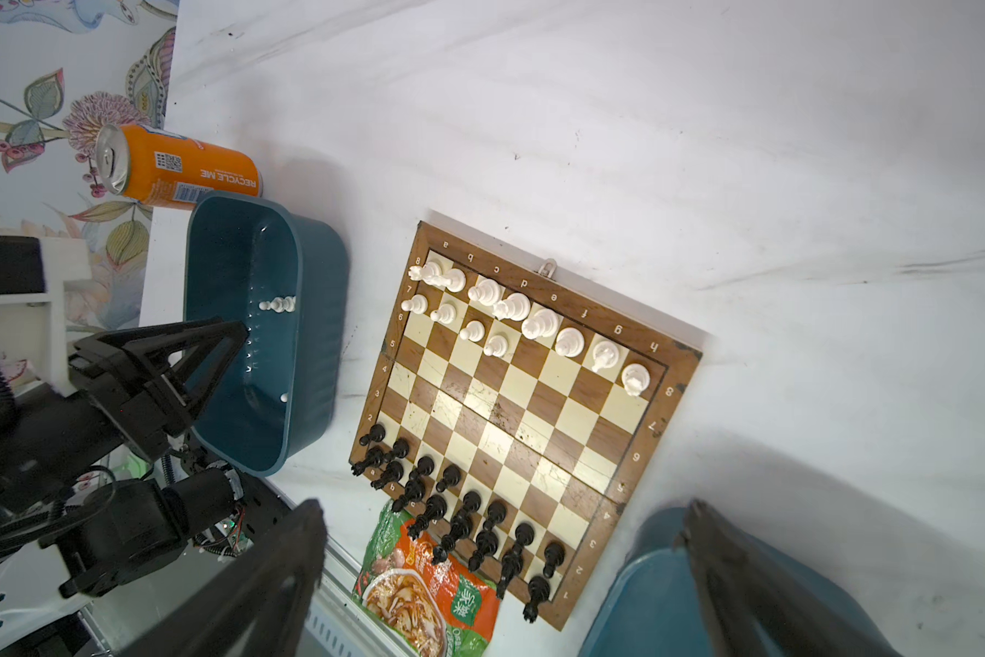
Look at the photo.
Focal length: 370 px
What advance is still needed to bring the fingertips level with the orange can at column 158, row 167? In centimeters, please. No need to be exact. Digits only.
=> 28
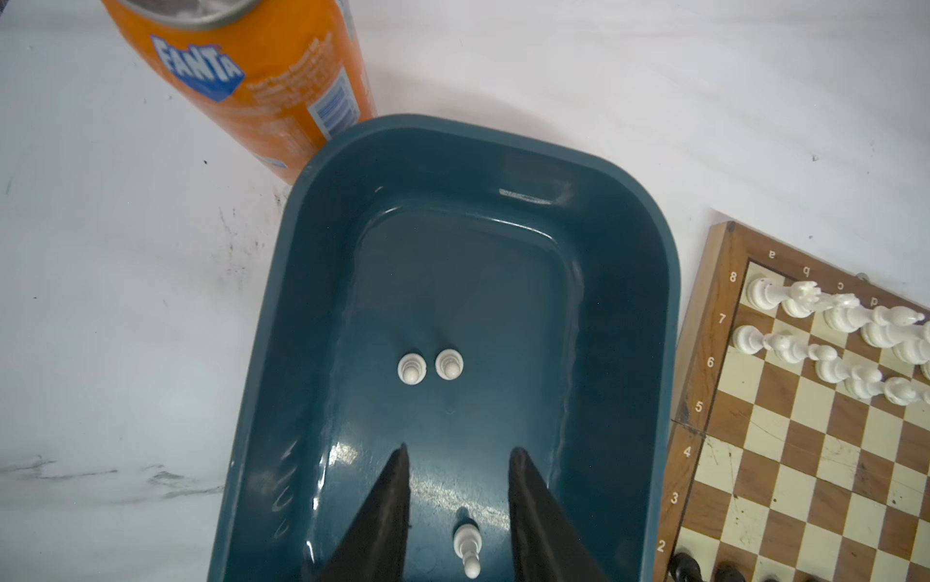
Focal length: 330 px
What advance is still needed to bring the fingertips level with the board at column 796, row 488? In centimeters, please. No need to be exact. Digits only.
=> 6
